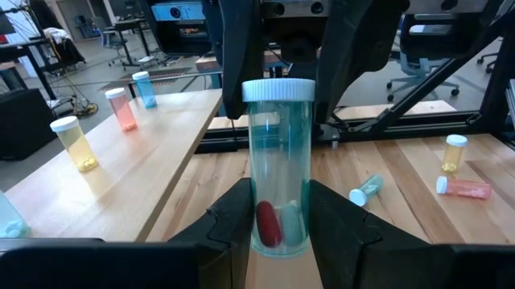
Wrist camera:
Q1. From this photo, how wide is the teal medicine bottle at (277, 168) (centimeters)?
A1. about 2.2 cm

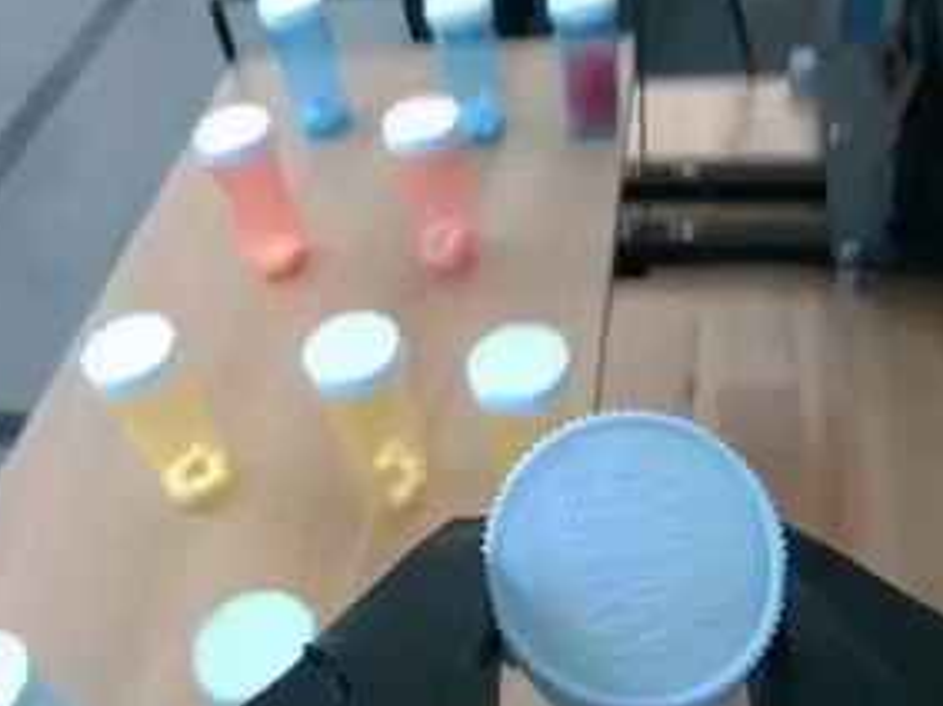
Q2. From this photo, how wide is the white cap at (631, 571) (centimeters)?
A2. about 2.7 cm

